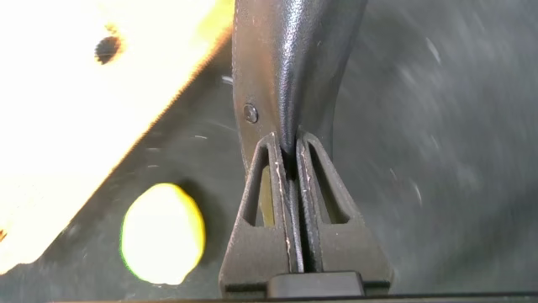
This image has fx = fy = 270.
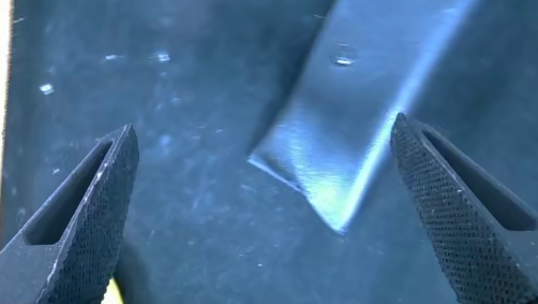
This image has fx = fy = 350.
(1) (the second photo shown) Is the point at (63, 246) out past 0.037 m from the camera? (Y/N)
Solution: Y.
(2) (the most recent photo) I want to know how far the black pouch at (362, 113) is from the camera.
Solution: 0.181 m.
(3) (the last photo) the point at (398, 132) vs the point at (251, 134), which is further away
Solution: The point at (251, 134).
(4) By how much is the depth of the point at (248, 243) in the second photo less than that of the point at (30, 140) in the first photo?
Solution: 0.041 m.
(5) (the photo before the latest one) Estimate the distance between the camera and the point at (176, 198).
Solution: 0.243 m.
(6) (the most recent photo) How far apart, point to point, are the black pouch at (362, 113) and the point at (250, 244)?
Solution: 0.122 m.
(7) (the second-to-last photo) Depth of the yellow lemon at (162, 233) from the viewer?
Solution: 0.229 m.
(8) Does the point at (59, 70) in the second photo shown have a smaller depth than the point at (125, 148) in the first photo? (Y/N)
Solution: Y.
